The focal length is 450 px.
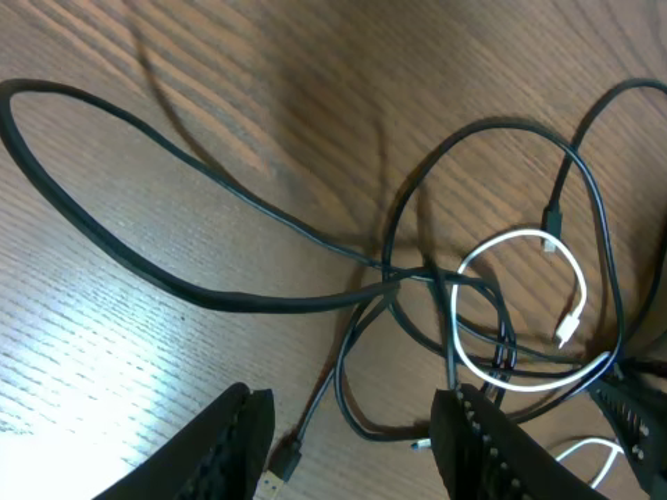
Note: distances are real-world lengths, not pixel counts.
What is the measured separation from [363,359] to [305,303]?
0.053 meters

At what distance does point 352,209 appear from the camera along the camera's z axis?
0.270 meters

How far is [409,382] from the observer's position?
292 millimetres

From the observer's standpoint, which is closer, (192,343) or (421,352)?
(192,343)

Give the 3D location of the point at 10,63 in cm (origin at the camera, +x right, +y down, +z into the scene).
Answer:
(-15.5, -9.0, 22.2)

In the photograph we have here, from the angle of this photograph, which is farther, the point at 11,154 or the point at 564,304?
the point at 564,304

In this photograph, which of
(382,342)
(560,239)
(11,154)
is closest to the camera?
(11,154)

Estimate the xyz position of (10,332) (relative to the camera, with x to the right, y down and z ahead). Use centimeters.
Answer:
(-16.5, 4.2, 23.7)

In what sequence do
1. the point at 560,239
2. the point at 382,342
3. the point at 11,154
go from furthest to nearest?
the point at 560,239, the point at 382,342, the point at 11,154

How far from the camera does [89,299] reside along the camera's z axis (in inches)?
9.58

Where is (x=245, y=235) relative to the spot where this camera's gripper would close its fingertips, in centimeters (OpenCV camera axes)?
(-5.3, -4.2, 16.2)

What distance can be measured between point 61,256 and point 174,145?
0.081 m

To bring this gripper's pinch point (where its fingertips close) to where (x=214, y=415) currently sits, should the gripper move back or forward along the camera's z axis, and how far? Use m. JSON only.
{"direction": "back", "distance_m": 0.017}

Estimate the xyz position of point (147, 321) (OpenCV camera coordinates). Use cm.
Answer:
(-10.1, 3.9, 25.1)

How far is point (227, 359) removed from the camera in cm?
26.4

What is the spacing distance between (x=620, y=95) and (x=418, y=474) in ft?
0.975

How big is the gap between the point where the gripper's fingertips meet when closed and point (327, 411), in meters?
0.198

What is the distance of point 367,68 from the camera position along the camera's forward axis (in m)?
0.262

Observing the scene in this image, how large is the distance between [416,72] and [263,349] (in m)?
0.188

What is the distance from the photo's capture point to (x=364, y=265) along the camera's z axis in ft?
0.904

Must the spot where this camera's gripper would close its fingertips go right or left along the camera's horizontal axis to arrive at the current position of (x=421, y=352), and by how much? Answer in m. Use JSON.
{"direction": "right", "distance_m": 0.054}

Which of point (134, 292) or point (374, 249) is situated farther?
point (374, 249)

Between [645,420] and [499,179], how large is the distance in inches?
6.70

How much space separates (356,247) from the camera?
0.897ft

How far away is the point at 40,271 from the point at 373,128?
0.639ft

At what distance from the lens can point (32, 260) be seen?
235 mm

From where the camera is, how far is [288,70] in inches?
9.92
